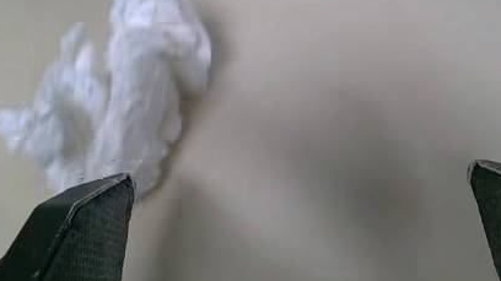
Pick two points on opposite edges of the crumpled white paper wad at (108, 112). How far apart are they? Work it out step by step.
Physical size ≈ 5.7 cm
Endpoints: (47, 182), (196, 12)
Apparent size = √((196 − 47)² + (182 − 12)²) = 226 px
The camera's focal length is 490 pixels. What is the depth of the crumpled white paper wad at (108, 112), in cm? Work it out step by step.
Distance = focal length × physical size ÷ apparent size = 490 × 5.7 ÷ 226 = 12.4 cm
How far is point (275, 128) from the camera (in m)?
0.135
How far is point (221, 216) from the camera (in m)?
0.123
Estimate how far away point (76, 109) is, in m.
0.119
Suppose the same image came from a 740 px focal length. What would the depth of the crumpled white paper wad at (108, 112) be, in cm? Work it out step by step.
Distance = focal length × physical size ÷ apparent size = 740 × 5.7 ÷ 226 = 18.7 cm
